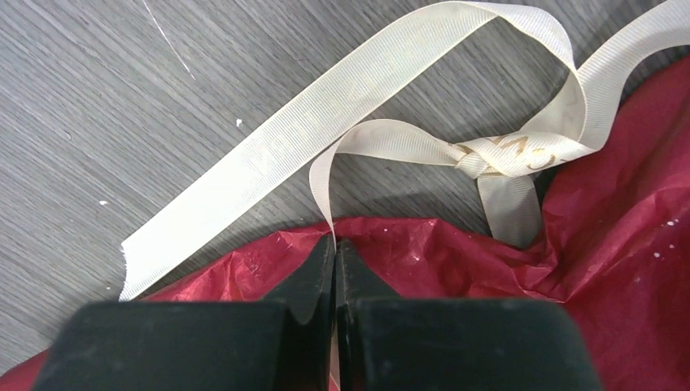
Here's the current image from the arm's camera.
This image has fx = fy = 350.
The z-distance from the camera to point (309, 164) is 5.8 inches.
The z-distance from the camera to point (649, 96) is 5.0 inches.
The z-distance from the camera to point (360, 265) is 4.1 inches.
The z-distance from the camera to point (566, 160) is 5.1 inches.
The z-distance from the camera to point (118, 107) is 5.5 inches.
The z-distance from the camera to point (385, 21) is 5.1 inches.
